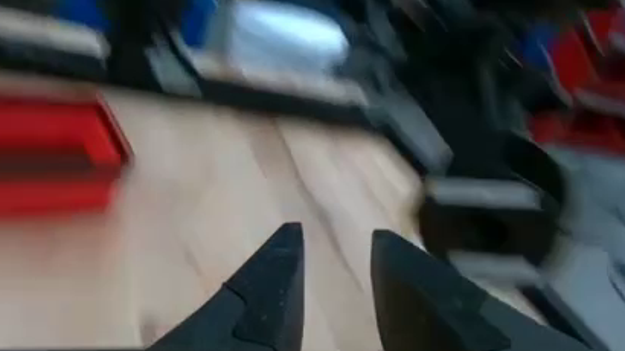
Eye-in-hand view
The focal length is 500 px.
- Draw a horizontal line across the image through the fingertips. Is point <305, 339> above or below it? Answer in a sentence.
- In the image, point <305, 339> is below the fingertips.
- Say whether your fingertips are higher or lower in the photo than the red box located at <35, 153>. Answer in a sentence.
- In the photo, the fingertips appear lower than the red box located at <35, 153>.
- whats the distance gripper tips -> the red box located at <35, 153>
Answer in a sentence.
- That's about 14.9 inches.
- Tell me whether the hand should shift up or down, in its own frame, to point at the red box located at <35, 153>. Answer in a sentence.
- Shift down.
